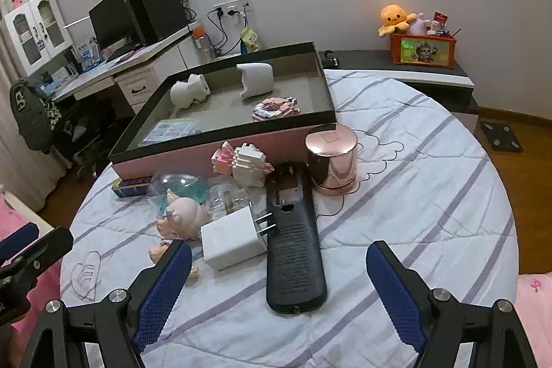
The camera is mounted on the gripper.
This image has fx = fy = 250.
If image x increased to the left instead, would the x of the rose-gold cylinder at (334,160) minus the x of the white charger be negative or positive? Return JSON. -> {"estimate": "negative"}
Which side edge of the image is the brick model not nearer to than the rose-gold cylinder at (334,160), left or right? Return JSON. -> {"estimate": "right"}
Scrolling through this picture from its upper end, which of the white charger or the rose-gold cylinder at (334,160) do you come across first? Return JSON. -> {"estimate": "the rose-gold cylinder"}
